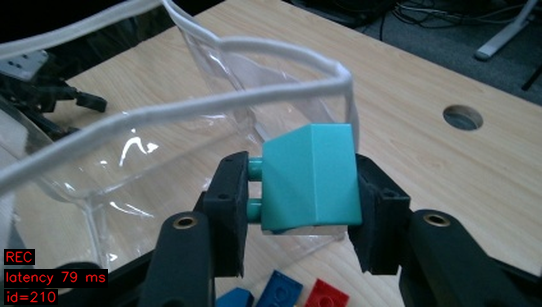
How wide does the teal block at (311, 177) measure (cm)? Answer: Maybe 3.2 centimetres.
